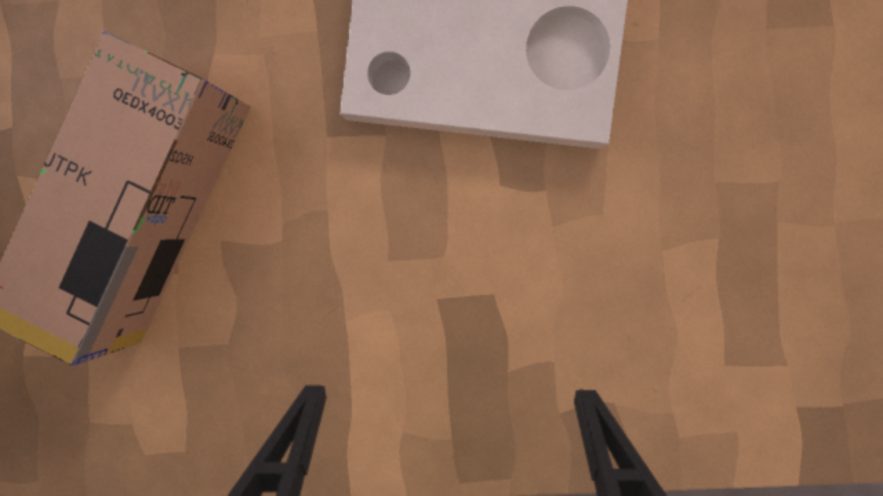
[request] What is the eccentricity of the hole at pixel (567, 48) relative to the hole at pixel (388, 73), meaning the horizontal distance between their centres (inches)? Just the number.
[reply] 4.4
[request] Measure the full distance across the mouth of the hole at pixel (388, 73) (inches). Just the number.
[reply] 1.1
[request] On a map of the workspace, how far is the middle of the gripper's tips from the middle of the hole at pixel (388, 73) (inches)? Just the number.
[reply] 5.8
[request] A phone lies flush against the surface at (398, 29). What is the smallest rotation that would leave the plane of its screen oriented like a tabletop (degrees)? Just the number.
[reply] 0
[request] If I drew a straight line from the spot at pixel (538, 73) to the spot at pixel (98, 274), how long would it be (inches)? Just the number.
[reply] 11.2
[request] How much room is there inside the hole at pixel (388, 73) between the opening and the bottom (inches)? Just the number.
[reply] 0.7
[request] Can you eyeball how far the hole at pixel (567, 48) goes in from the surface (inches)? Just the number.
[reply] 0.5
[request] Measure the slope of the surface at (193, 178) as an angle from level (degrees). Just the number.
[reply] 90
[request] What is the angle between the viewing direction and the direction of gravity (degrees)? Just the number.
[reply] 3
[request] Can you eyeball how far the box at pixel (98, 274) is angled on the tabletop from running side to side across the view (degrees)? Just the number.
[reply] 64
